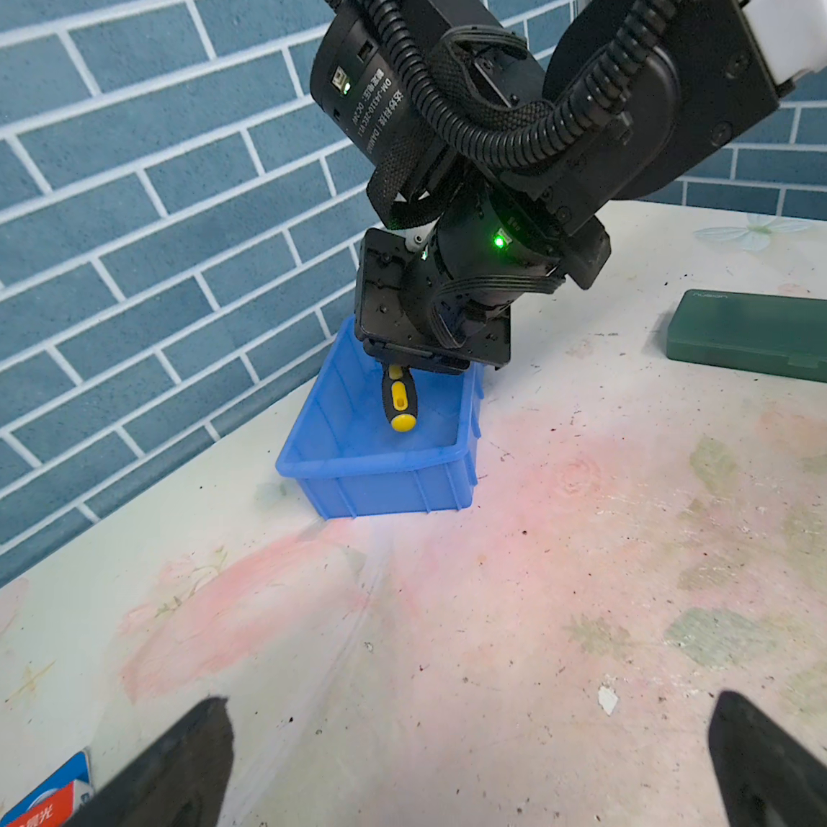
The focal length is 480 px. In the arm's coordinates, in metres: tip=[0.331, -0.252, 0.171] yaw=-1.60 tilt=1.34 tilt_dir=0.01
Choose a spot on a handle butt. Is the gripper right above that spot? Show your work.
Handle butt: at (398, 400)
Where the gripper would land: below the picture
Gap right in the picture ≈ -0.070 m
Gap up in the picture ≈ 0.219 m
Picture right, in the arm's axes = (cos(yaw), sin(yaw)) = (cos(-1.60), sin(-1.60)) = (-0.029, -1.000)
Picture up, in the arm's axes = (-sin(yaw), cos(yaw)) = (1.000, -0.029)
Move = gap right × picture right + gap up × picture up = -0.070 × (-0.029, -1.000) + 0.219 × (1.000, -0.029) = (0.221, 0.064) m
Target = tip + move = (0.331, -0.252) + (0.221, 0.064) = (0.552, -0.188) m
Length of the move = √(0.221² + 0.064²) = 0.230 m
Lined up (within 0.02 m)? 0.230 ≥ 0.02, so no
